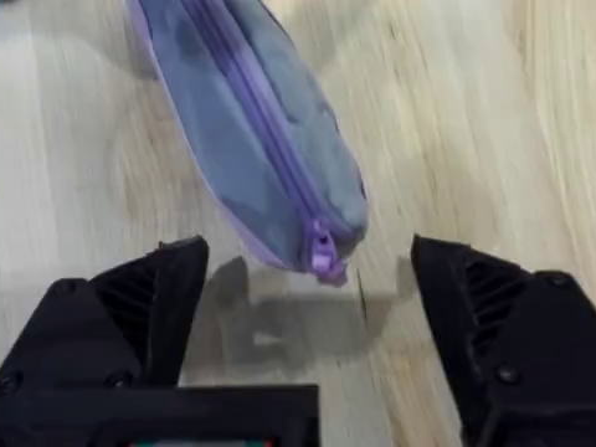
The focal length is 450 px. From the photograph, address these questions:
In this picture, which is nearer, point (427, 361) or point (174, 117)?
point (427, 361)

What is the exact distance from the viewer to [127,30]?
0.307 m

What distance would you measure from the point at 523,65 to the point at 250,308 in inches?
9.52

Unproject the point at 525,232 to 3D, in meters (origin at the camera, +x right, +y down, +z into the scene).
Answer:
(0.146, 0.006, 0.287)

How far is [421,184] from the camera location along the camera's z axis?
11.49 inches

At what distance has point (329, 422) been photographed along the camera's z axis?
0.902 ft

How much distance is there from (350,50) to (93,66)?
0.172 metres

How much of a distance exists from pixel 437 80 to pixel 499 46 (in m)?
0.049

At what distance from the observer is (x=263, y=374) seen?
28.0cm

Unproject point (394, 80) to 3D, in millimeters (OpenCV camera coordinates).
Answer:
(64, -96, 300)

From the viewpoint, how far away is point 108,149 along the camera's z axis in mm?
298

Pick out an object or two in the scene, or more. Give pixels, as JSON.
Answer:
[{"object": "bag", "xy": [258, 137]}]

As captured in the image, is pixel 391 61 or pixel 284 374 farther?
pixel 391 61

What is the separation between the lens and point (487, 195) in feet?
0.953

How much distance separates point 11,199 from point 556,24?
0.380 m

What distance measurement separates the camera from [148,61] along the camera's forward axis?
30.4 cm

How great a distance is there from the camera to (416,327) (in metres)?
0.281
